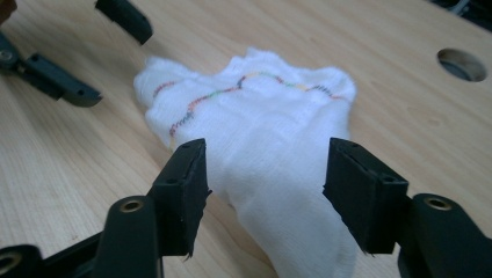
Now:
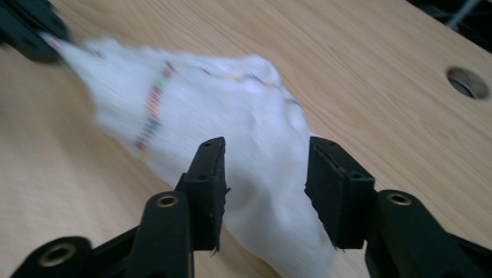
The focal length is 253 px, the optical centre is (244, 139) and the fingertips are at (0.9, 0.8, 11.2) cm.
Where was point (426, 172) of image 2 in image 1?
[413, 161]
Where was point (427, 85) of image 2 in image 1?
[416, 70]
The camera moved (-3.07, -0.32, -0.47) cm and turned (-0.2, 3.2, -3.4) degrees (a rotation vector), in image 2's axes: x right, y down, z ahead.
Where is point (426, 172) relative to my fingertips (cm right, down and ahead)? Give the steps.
Same point in image 1: (413, 161)
Lens distortion: small
Corrected for the turn = (413, 161) rotated by (0.2, -3.2, 3.4) degrees = (392, 169)
Disparity in x = 392 - 426 = -34 px
Pixels from centre = 392 - 244 = 148 px
Depth = (focal length * move right - pixels from centre * move ahead) / disparity = (253 * (-3.07) - 148 * (-0.47)) / (-34) = (-776.71 - (-69.56)) / (-34) = -707.15 / (-34) = 20.8 cm
Right of the camera = (x - centre x) * depth / focal length = (426 - 244) * 20.8 / 253 = 15.0 cm
Down from the camera = (y - centre y) * depth / focal length = (172 - 139) * 20.8 / 253 = 2.7 cm
Offset = (right, down, depth) - fingertips = (15.0, 2.7, 20.8) - (0.9, 0.8, 11.2) = (14.1, 1.9, 9.6) cm
Between the fingers? no
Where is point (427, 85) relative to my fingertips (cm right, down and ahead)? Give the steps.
Same point in image 1: (416, 70)
Lens distortion: small
Corrected for the turn = (416, 70) rotated by (0.2, -3.2, 3.4) degrees = (400, 81)
Disparity in x = 400 - 427 = -27 px
Pixels from centre = 400 - 244 = 156 px
Depth = (focal length * move right - pixels from centre * move ahead) / disparity = (253 * (-3.07) - 156 * (-0.47)) / (-27) = (-776.71 - (-73.32)) / (-27) = -703.39 / (-27) = 26.1 cm
Right of the camera ≈ 19.1 cm
Down from the camera ≈ -5.7 cm
Offset = (right, down, depth) - fingertips = (19.1, -5.7, 26.1) - (0.9, 0.8, 11.2) = (18.2, -6.5, 14.9) cm
Between the fingers? no
